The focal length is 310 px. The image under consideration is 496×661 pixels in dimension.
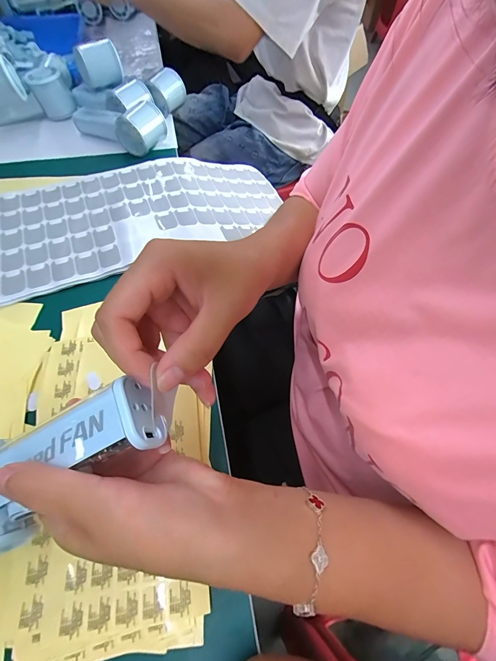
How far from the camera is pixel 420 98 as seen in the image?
18.9 centimetres

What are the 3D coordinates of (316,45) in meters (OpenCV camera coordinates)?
(0.144, -0.602, 0.657)

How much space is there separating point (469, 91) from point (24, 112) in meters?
0.665

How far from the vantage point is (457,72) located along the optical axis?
174 millimetres

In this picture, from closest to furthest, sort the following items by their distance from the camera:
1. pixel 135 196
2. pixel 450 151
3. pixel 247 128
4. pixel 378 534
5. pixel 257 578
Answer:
pixel 257 578 < pixel 450 151 < pixel 378 534 < pixel 135 196 < pixel 247 128

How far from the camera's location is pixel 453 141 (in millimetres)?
175

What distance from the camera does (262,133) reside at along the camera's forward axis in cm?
76.6

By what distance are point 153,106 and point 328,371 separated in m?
0.490

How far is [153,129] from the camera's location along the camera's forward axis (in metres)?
0.469

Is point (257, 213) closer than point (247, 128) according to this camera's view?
Yes

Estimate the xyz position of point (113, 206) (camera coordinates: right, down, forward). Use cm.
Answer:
(-17.9, -16.4, 41.3)

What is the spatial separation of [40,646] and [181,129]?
948 mm

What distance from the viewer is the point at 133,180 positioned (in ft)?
1.457

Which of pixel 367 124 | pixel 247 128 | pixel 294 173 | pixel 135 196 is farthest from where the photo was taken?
pixel 294 173

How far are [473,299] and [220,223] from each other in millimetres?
321

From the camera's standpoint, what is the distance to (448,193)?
0.180m

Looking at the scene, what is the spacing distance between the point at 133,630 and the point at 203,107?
101.3 centimetres

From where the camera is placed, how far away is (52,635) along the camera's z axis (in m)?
0.194

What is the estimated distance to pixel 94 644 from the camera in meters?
0.196

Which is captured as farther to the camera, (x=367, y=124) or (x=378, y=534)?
(x=367, y=124)

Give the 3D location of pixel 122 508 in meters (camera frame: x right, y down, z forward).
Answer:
(-0.056, 0.079, 0.138)

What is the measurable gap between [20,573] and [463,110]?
0.396 meters

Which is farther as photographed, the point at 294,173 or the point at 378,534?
the point at 294,173
